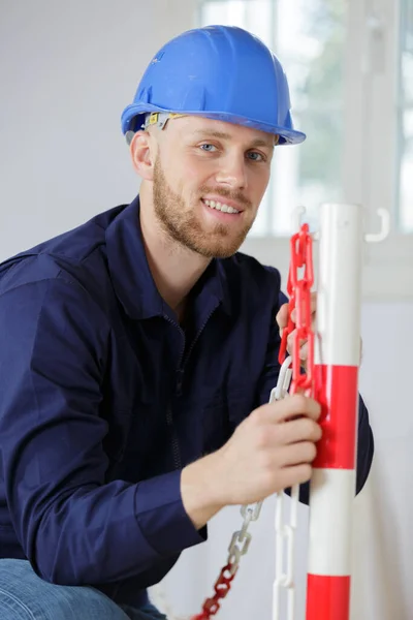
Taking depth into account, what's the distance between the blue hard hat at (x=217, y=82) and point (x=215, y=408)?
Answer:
1.6 feet
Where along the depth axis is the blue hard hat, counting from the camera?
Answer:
5.9 feet
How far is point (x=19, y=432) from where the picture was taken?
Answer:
5.4 feet
